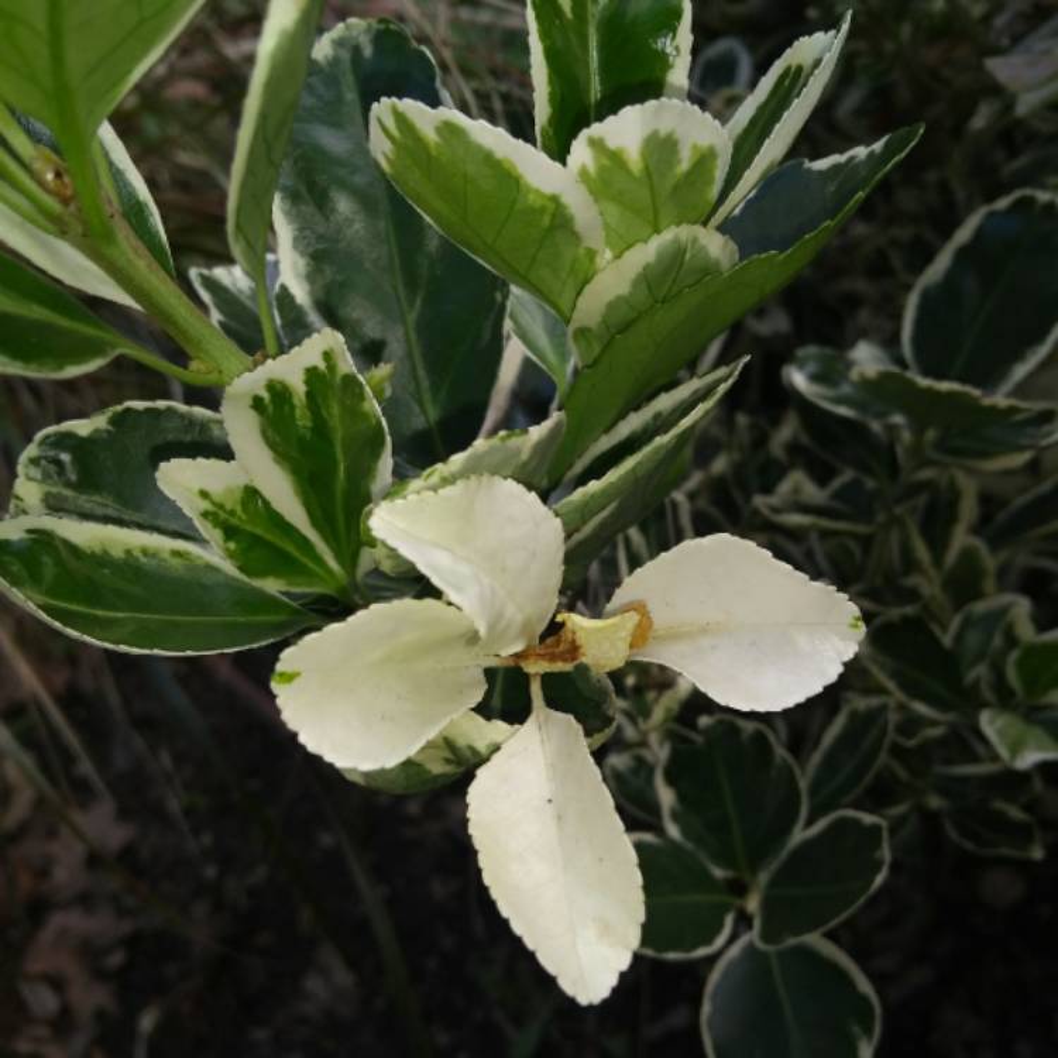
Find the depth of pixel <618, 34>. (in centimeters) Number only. 33.2
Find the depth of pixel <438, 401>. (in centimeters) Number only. 38.6
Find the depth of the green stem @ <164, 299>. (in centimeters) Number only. 33.2
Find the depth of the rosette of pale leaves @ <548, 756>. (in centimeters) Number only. 31.5
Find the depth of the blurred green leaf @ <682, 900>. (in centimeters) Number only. 50.3
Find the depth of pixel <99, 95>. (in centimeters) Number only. 29.6
